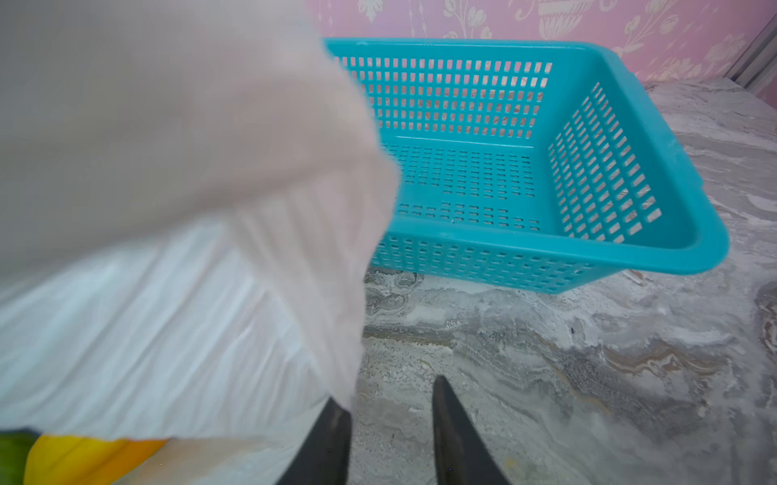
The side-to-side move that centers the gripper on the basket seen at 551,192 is 17.8cm to the right.
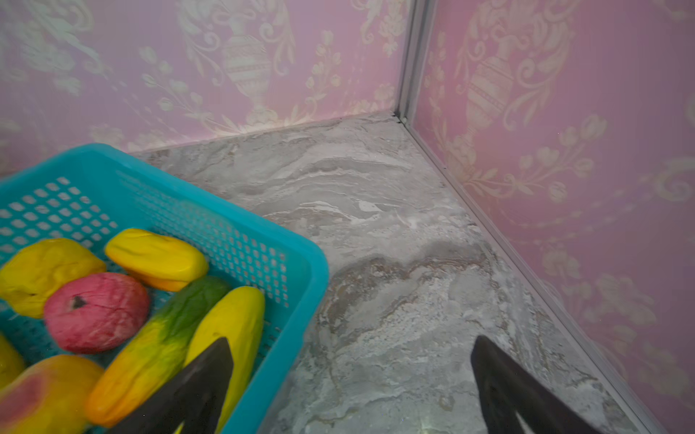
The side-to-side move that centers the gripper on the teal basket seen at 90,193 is 33.4cm to the left.
